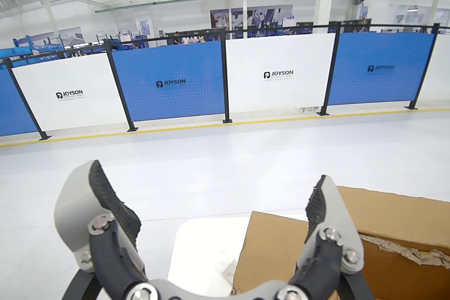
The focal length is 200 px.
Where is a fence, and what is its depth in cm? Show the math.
Pixel: (287, 68)
Edge pixels: (219, 30), (225, 122)
Size in the image = √((225 - 219)² + (122 - 30)²) = 92 px
True size ≈ 112.3 cm
Depth = focal length · true size / size in the image = 200 · 112.3 / 92 = 244.1 cm
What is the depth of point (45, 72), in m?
2.456
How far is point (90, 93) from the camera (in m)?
2.630
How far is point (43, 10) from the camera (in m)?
6.955
